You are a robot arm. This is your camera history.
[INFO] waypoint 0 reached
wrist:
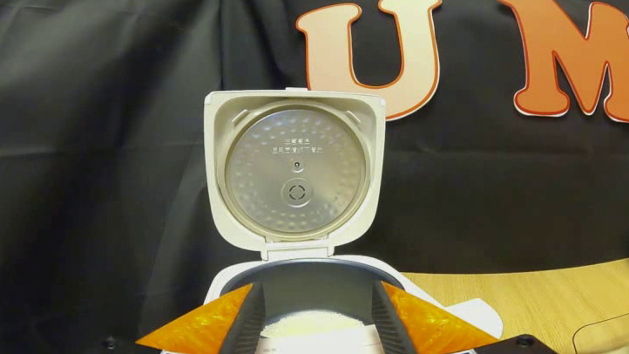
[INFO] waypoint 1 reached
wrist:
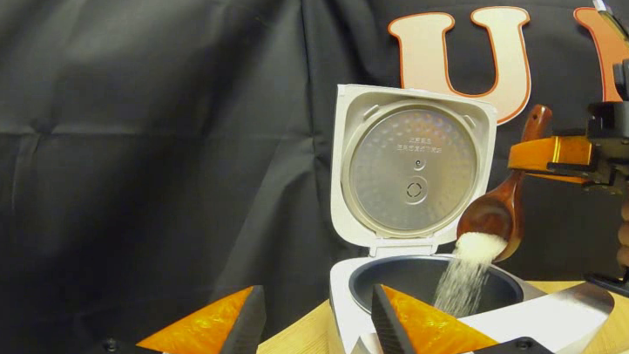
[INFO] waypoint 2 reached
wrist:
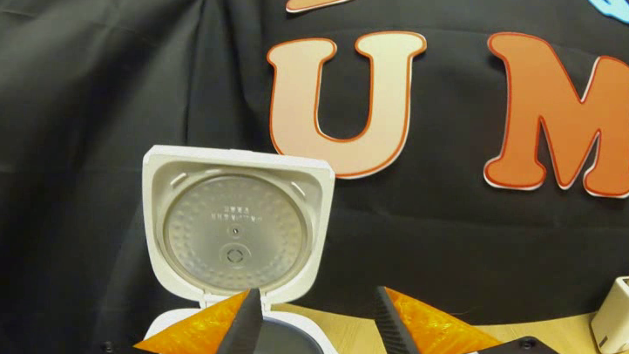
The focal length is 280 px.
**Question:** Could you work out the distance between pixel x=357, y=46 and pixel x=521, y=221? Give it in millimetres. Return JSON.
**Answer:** {"estimate_mm": 463}

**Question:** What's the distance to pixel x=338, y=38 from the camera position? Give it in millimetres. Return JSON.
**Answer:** {"estimate_mm": 481}

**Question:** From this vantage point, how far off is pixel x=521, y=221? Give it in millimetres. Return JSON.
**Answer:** {"estimate_mm": 376}

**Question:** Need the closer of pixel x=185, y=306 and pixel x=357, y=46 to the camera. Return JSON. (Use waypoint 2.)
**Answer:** {"estimate": "pixel x=357, y=46"}

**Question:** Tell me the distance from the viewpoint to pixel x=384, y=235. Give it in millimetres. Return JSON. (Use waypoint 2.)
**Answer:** {"estimate_mm": 482}

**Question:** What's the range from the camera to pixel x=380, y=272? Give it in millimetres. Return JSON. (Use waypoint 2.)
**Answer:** {"estimate_mm": 501}

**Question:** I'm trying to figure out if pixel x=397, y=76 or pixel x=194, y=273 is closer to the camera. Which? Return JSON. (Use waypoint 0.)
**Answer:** {"estimate": "pixel x=397, y=76"}

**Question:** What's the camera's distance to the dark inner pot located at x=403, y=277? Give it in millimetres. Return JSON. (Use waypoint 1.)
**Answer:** {"estimate_mm": 365}

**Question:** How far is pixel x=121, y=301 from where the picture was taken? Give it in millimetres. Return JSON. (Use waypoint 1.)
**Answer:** {"estimate_mm": 406}

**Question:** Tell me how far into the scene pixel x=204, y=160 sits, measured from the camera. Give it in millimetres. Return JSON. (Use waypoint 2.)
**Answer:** {"estimate_mm": 296}

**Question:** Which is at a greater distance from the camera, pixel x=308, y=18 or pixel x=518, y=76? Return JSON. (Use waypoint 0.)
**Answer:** {"estimate": "pixel x=308, y=18"}

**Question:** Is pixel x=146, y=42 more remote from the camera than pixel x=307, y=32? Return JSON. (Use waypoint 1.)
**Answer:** {"estimate": false}

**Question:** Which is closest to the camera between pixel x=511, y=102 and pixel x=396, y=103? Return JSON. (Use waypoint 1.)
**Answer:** {"estimate": "pixel x=396, y=103"}

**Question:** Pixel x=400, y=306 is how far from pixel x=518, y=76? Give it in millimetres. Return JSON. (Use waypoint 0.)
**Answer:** {"estimate_mm": 472}

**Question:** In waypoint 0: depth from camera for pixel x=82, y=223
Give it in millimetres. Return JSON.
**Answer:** {"estimate_mm": 421}

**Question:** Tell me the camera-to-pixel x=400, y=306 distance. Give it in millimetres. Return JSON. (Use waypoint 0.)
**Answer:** {"estimate_mm": 116}

